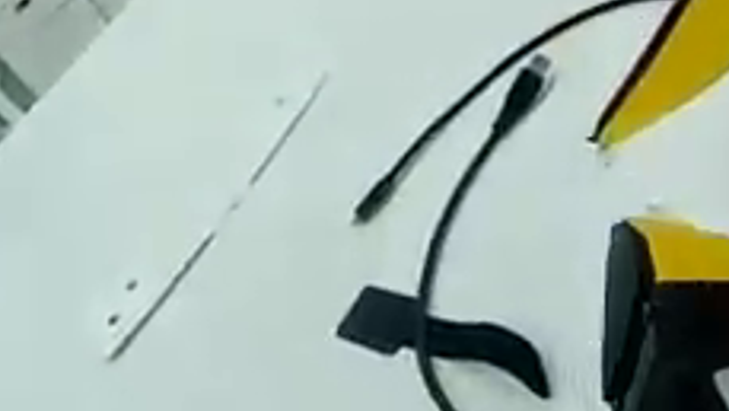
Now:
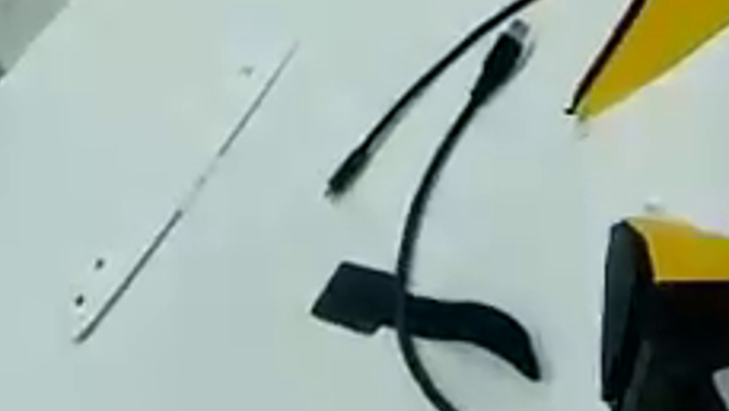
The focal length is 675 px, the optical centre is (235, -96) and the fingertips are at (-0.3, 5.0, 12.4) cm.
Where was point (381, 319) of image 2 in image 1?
[401, 341]
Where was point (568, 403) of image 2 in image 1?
out of view
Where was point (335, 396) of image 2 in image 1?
out of view
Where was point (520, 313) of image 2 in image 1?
[533, 334]
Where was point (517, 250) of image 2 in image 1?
[535, 274]
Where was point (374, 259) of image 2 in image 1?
[396, 283]
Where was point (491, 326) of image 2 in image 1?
[505, 346]
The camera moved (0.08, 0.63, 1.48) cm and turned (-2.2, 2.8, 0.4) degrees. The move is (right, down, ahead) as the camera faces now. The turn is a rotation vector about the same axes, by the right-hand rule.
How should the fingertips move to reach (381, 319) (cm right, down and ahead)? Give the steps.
Match in image 1: (401, 341)
Lens distortion: too large to triangulate
Estimated depth ~ 27.5 cm
Right of the camera ~ 7.0 cm
Down from the camera ~ 20.0 cm
Offset = (right, down, depth) - fingertips = (7.0, 20.0, 27.5) - (-0.3, 5.0, 12.4) = (7.3, 15.0, 15.1) cm
Between the fingers? no
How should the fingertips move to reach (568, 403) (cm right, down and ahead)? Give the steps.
Match in image 1: out of view, so can't triangulate
Estimated depth ~ 18.1 cm
Right of the camera ~ 12.7 cm
Down from the camera ~ 19.0 cm
Offset = (right, down, depth) - fingertips = (12.7, 19.0, 18.1) - (-0.3, 5.0, 12.4) = (13.0, 14.0, 5.7) cm
Between the fingers? no
